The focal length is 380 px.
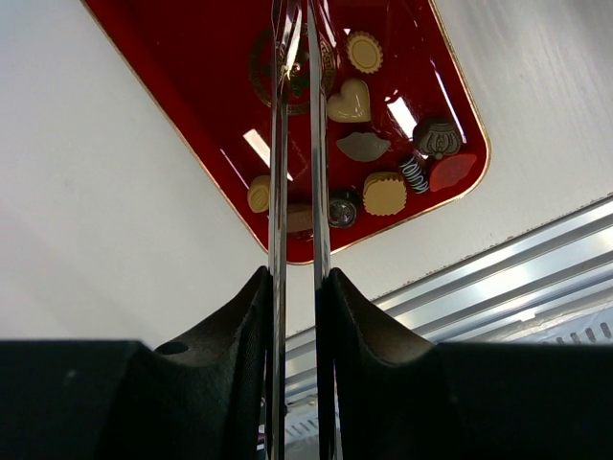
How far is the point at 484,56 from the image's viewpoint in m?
0.216

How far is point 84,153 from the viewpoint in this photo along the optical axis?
284mm

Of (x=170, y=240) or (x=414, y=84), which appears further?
(x=170, y=240)

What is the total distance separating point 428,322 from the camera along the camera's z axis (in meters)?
0.320

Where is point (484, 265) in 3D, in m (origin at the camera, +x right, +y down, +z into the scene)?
(0.135, 0.026, 0.285)

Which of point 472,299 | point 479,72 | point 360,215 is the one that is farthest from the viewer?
point 472,299

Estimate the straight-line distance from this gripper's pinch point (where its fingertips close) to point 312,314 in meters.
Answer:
0.193

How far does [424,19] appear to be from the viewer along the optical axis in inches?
8.16

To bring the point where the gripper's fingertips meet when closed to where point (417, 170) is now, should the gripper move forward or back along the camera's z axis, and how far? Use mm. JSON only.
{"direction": "forward", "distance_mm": 95}

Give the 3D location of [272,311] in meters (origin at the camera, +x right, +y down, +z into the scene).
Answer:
(-0.012, 0.027, 0.126)

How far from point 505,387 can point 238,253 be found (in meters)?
0.288

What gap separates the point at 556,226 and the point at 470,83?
121 millimetres

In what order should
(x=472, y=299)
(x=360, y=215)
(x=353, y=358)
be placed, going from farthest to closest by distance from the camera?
1. (x=472, y=299)
2. (x=360, y=215)
3. (x=353, y=358)

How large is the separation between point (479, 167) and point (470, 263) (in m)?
0.087

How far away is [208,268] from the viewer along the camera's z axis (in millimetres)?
324

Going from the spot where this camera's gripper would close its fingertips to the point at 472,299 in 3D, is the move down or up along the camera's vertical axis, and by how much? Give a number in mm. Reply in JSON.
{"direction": "down", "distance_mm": 36}

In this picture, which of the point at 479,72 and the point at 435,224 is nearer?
the point at 479,72

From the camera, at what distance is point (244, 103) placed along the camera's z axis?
0.248 m

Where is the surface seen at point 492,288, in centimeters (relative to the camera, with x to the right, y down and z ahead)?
(14.6, 4.5, 29.4)

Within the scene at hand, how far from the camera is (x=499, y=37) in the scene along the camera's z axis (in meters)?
0.210

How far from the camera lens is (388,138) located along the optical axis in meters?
0.245

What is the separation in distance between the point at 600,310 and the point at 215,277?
31.1 cm

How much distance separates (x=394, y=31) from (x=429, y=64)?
2.8cm

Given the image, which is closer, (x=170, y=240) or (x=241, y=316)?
(x=241, y=316)

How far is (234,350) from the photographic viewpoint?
7.2cm

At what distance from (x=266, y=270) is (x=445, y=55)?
0.162 m

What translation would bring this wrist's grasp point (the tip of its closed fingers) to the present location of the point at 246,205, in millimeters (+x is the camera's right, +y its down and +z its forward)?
(-40, -37, 122)
